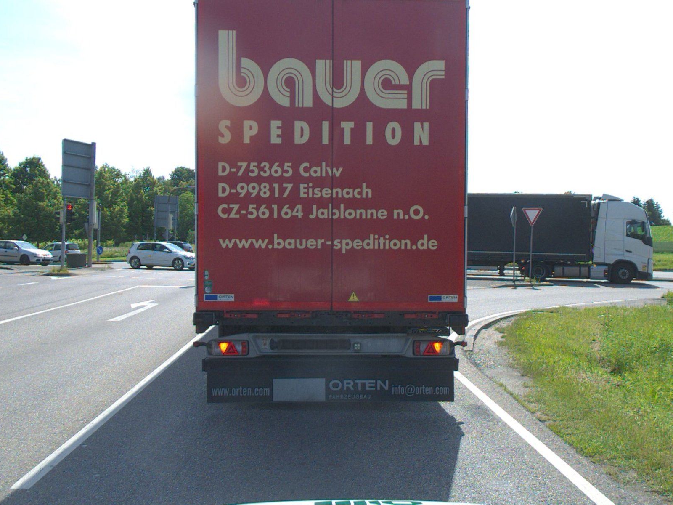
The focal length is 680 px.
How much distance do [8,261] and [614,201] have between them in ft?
110

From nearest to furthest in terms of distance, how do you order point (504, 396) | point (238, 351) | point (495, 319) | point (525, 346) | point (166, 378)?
point (238, 351) → point (504, 396) → point (166, 378) → point (525, 346) → point (495, 319)

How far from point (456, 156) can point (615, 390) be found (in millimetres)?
3337

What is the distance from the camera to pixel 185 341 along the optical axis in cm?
1092

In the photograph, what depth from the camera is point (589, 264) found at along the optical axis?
3194 cm

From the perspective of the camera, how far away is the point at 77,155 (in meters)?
35.1

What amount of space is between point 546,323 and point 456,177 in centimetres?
935

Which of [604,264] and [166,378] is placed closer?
[166,378]

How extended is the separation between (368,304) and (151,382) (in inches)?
113

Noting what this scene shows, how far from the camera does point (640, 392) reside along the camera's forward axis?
8.19 m

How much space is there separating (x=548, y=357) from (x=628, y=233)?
25577 mm

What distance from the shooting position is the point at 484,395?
716 centimetres

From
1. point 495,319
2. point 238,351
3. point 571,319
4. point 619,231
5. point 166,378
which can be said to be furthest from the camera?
point 619,231

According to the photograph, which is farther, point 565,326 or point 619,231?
point 619,231

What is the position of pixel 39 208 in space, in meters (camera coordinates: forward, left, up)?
(71.16, 31.21, 4.38)

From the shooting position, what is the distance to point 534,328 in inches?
541

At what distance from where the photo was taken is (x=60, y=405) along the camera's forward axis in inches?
254

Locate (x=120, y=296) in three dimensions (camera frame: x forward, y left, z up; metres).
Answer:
(19.29, 6.14, -1.19)

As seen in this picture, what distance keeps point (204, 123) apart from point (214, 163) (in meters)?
0.36

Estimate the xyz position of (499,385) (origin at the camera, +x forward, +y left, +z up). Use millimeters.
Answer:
(7759, -1860, -1444)

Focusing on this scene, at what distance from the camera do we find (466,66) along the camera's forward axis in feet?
20.6

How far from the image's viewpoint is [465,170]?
6.32 metres

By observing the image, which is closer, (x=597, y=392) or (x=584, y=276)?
(x=597, y=392)
